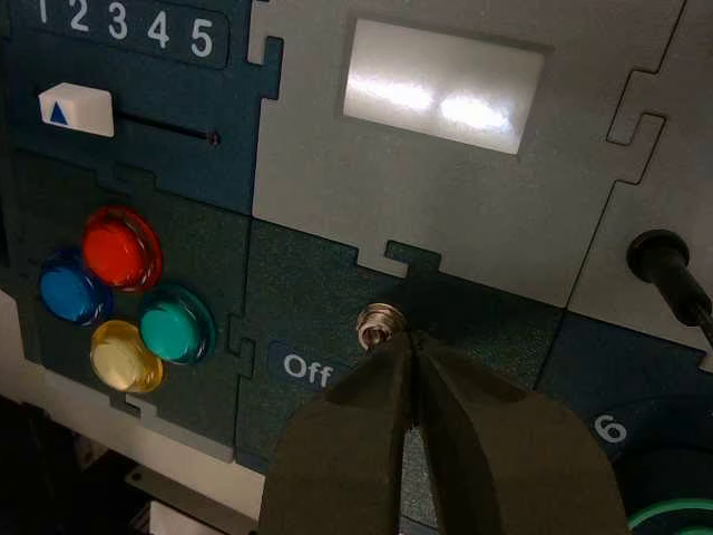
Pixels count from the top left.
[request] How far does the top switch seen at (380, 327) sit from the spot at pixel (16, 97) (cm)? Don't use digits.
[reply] Fifteen centimetres.
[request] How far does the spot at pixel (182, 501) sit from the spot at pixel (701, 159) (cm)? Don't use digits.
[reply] Fifty-four centimetres.
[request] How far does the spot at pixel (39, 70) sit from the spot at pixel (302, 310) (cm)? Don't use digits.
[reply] Twelve centimetres.
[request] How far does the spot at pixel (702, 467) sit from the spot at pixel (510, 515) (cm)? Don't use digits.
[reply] Nine centimetres.
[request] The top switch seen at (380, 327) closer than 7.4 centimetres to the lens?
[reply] No.
